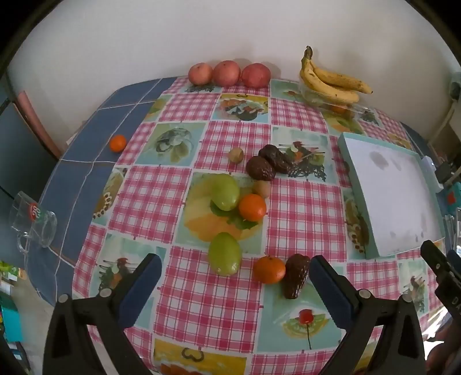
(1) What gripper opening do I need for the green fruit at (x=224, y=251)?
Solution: 1.5 inches
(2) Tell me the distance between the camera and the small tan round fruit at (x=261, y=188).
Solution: I'd estimate 9.4 inches.
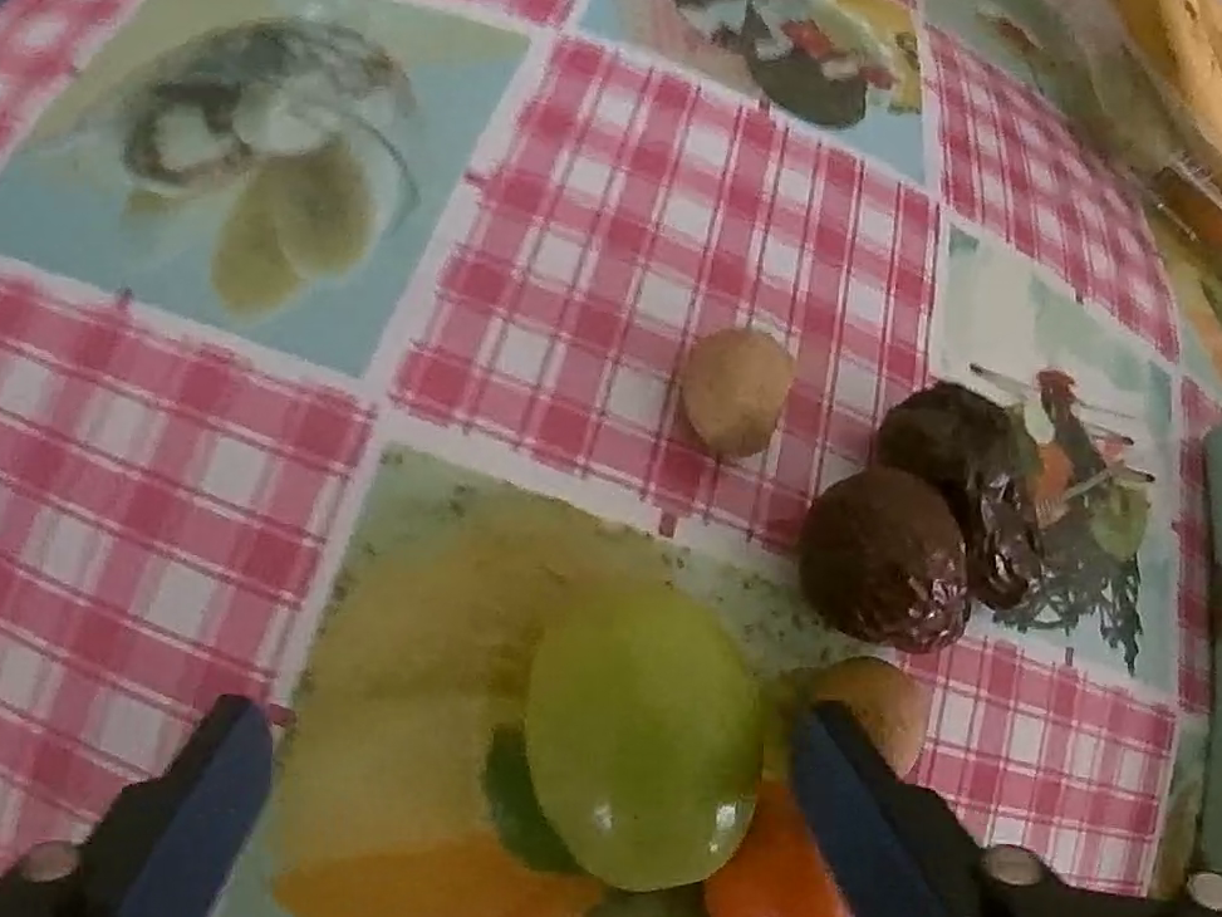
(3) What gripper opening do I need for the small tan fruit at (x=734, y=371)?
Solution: 0.9 inches
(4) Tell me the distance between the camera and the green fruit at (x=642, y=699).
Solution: I'd estimate 4.3 inches.
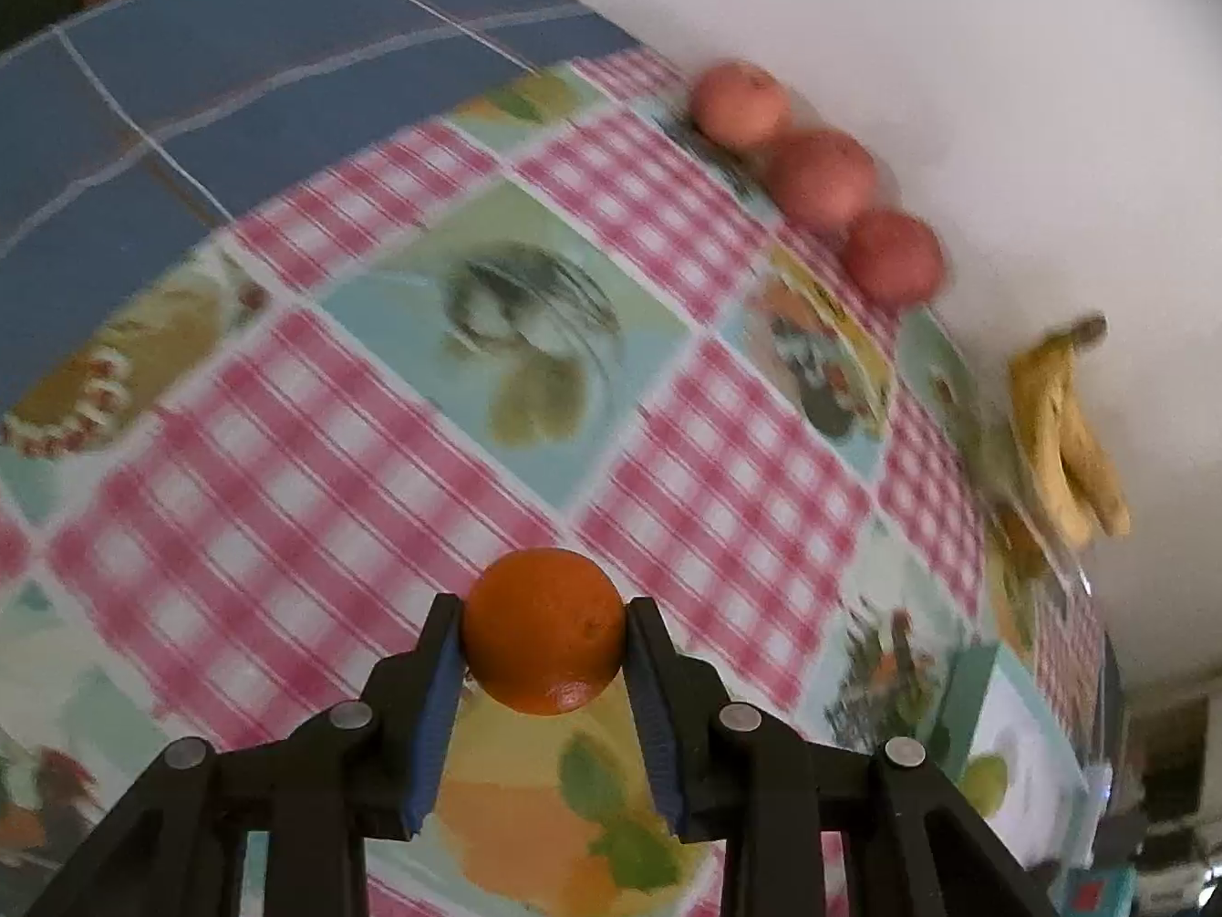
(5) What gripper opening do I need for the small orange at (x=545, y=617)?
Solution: 1.2 inches
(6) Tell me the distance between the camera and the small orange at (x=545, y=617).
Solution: I'd estimate 3.9 inches.
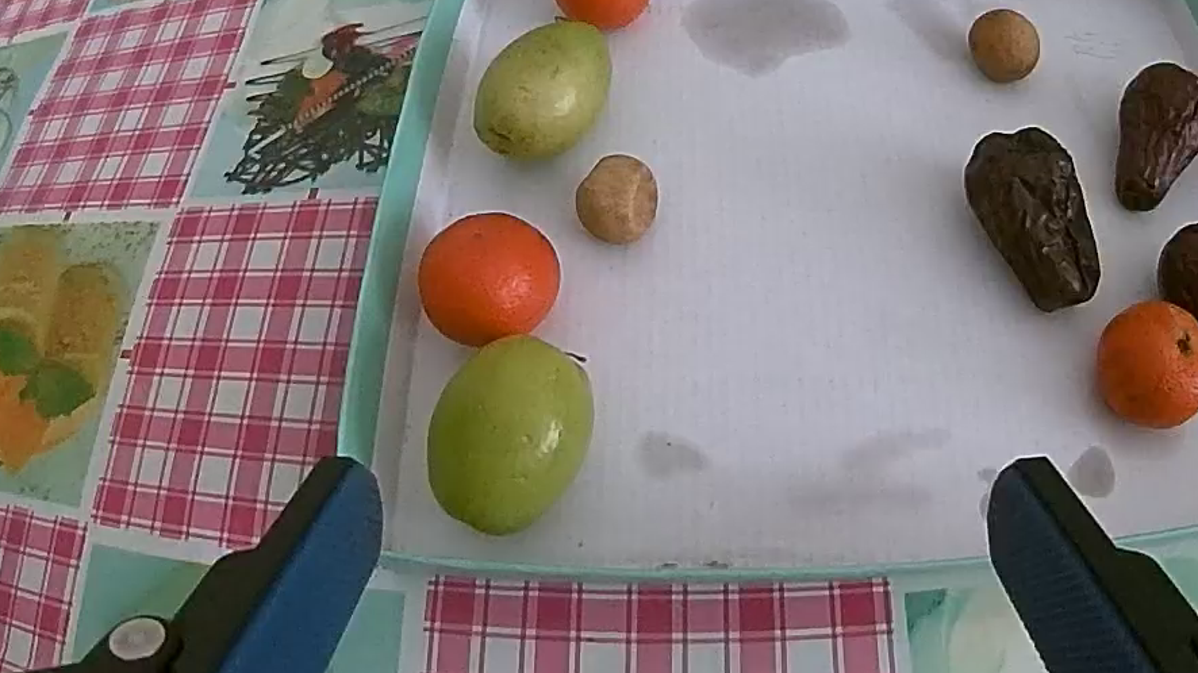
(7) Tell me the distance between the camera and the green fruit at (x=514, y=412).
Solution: I'd estimate 7.5 inches.
